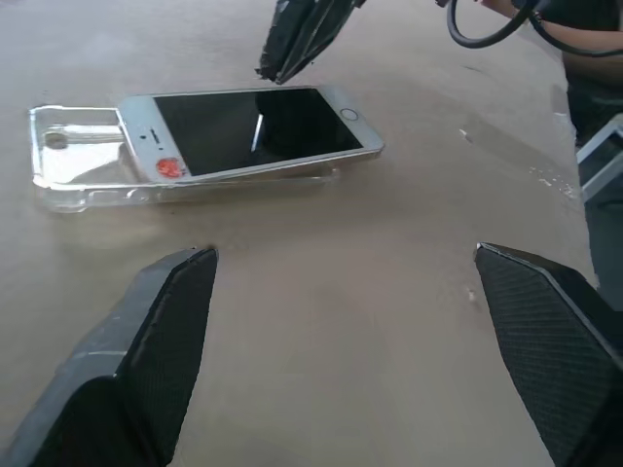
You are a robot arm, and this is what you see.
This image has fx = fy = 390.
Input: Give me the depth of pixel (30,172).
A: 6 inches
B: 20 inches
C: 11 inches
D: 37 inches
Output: A
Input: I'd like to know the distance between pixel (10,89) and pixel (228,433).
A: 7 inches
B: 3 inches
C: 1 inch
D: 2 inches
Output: A
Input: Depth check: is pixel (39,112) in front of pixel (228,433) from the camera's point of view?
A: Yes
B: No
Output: B
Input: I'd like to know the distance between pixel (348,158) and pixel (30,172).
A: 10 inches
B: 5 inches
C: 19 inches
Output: B
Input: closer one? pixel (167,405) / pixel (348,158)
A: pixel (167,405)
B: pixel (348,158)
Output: A
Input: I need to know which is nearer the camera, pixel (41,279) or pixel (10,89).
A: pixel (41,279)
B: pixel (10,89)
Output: A
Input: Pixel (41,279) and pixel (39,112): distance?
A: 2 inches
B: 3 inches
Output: B
